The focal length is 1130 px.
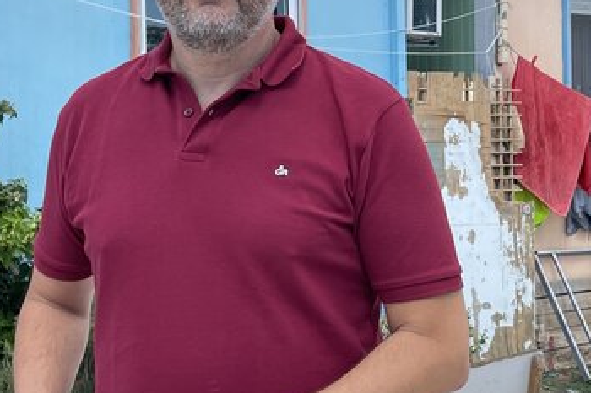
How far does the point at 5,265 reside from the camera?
6.26 m

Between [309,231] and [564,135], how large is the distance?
743 centimetres

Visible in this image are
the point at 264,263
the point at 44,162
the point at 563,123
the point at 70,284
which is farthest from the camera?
the point at 563,123

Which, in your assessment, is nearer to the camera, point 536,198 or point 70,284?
point 70,284

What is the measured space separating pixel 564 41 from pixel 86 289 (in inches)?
305

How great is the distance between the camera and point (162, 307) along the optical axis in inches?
72.3

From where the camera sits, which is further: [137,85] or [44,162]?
[44,162]

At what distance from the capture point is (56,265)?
2.12m

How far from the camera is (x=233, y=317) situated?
1793mm

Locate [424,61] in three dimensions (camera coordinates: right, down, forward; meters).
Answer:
(1.07, -1.12, 9.34)

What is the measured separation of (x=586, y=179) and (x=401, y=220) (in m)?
7.71

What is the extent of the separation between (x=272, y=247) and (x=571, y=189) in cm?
742

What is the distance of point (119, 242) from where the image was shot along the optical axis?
6.13ft

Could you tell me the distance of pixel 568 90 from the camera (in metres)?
8.85

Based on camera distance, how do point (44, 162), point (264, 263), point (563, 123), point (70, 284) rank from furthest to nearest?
point (563, 123)
point (44, 162)
point (70, 284)
point (264, 263)

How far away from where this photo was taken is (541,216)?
9.01 metres

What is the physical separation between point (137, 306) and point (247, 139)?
1.07 feet

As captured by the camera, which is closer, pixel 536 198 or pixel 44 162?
pixel 44 162

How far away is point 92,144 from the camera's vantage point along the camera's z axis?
6.59 feet

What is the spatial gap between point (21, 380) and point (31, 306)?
0.47 feet

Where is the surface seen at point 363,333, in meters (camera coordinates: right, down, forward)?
(0.11, 0.22, 1.85)

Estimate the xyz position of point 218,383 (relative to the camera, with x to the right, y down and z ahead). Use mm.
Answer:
(-121, 296, 1807)

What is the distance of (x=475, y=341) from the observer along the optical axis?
302 inches
